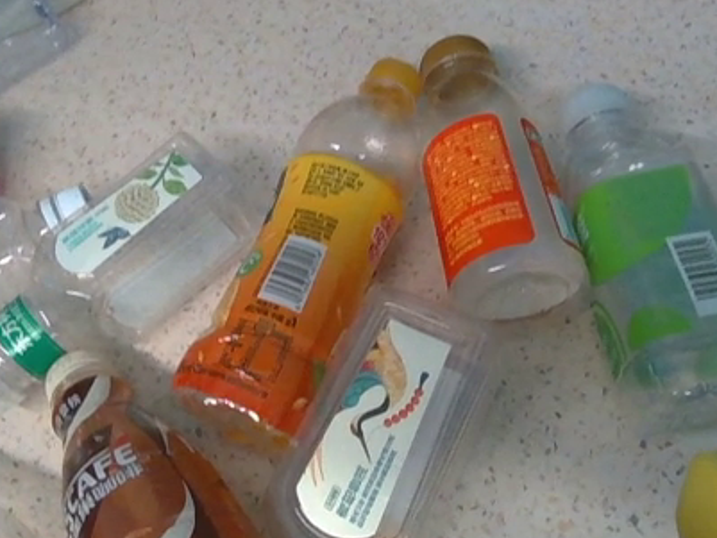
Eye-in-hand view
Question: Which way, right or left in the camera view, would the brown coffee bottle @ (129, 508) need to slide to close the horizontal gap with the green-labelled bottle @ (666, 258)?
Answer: right

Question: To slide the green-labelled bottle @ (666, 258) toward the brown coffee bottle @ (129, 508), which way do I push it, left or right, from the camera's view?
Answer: left

